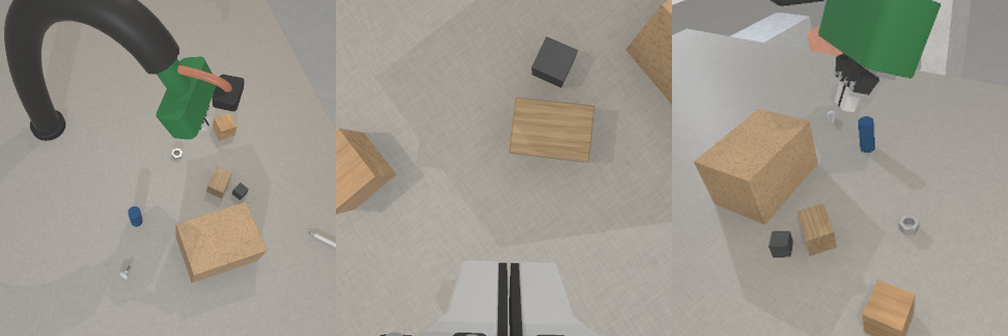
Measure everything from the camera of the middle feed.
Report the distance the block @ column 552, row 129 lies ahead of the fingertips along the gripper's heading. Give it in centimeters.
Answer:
roughly 18.0 cm
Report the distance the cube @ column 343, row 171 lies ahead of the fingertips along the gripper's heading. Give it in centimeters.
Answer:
roughly 17.0 cm
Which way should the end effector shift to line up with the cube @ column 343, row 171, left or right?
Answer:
left
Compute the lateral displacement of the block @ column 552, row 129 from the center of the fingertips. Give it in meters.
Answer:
0.033 m to the right
